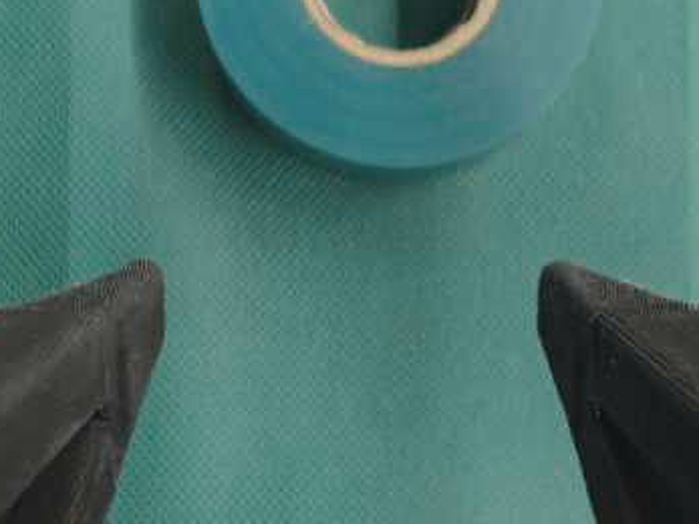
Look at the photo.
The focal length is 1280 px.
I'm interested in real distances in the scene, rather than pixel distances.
* **spatial distance the point at (x=522, y=341) to the point at (x=206, y=21):** 8.2 cm
* **the point at (x=278, y=486) distance from the point at (x=222, y=265):** 4.2 cm
* **the point at (x=258, y=29) depth (from camera):** 22.2 cm
* **sensor-to-point at (x=635, y=408) distance:** 13.0 cm
* **the point at (x=222, y=265) camera range:** 23.5 cm
* **camera range to the point at (x=278, y=486):** 23.3 cm
